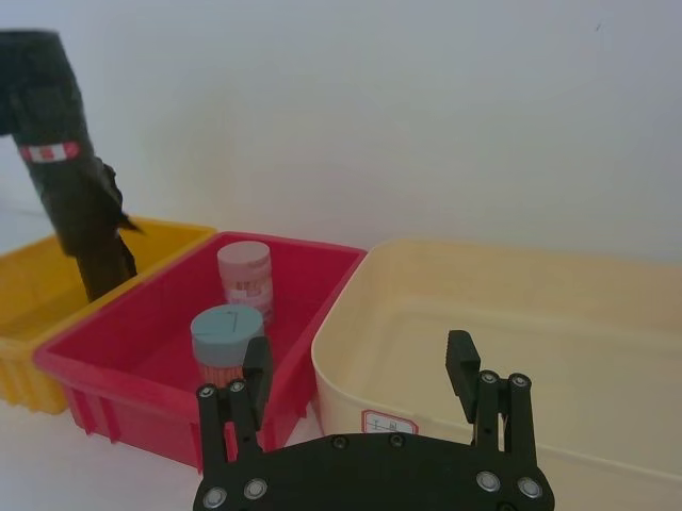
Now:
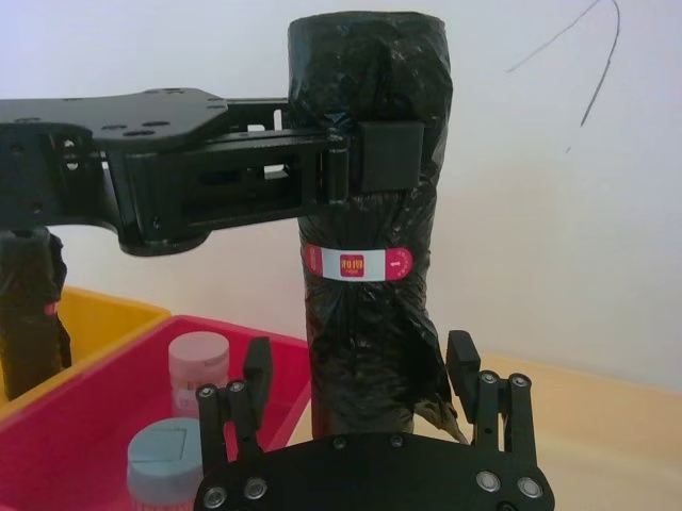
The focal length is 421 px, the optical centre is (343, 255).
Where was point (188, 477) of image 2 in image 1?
[238, 346]
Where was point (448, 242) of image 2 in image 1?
[473, 141]
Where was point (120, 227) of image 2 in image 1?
moved
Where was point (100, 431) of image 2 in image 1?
[169, 327]
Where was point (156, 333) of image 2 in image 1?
[205, 246]
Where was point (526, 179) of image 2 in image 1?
[553, 66]
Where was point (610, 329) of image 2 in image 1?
[641, 217]
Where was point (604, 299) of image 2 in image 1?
[635, 187]
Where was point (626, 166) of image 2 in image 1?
[663, 39]
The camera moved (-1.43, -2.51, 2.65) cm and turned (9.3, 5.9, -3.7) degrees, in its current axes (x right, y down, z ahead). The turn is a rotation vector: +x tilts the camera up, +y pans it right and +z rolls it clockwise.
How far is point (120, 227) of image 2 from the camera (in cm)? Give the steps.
Same point in image 1: it moved, so can't triangulate
Depth ≈ 8.7 cm
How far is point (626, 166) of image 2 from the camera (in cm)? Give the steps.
Same point in image 1: (663, 39)
Lens distortion: small
Corrected for the turn = (663, 39) rotated by (-9.3, -5.9, 3.7) degrees = (593, 147)
Shift in x = 593 - 626 = -33 px
Pixels from centre = 593 - 343 = 250 px
Depth = (focal length × move right - pixels from centre × move ahead) / shift = (421 × (-1.43) - 250 × 2.65) / (-33) = (-602.03 - 662.5) / (-33) = -1264.53 / (-33) = 38.3 cm
